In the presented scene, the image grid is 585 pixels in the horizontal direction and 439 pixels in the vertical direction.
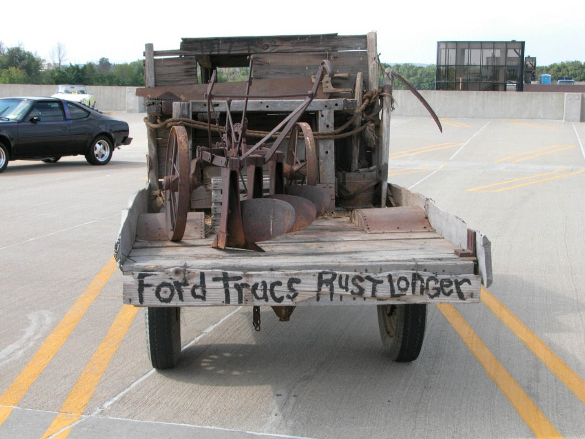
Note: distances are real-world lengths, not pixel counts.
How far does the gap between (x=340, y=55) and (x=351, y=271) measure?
12.0 feet

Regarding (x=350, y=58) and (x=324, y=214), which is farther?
(x=350, y=58)

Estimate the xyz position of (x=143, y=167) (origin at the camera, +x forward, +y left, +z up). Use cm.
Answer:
(1622, 386, 134)

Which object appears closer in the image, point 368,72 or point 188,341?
point 188,341

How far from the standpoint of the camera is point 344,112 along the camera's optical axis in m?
6.18

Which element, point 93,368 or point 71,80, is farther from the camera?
point 71,80

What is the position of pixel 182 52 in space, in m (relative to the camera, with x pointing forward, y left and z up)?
(6.59, 1.16, 1.76)

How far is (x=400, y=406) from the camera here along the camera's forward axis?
12.0ft

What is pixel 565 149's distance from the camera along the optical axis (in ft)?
63.4

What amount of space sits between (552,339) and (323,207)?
201 cm

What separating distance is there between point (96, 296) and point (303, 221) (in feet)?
8.20

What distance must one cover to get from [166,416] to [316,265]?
47.1 inches

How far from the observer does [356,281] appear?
334cm

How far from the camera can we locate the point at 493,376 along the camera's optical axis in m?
4.11

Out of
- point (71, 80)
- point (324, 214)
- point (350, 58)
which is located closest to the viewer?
point (324, 214)

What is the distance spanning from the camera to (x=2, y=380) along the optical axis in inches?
158

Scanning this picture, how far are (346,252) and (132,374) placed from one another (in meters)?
1.61

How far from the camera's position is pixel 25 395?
3.79m

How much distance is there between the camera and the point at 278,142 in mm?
4074

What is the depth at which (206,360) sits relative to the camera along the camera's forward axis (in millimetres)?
4324

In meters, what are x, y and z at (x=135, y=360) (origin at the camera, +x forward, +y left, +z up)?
(4.35, 1.09, -0.98)

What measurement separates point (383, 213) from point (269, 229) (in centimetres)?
110

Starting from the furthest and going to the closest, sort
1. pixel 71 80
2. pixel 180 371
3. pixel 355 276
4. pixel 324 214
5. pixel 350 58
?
pixel 71 80 > pixel 350 58 > pixel 324 214 > pixel 180 371 > pixel 355 276
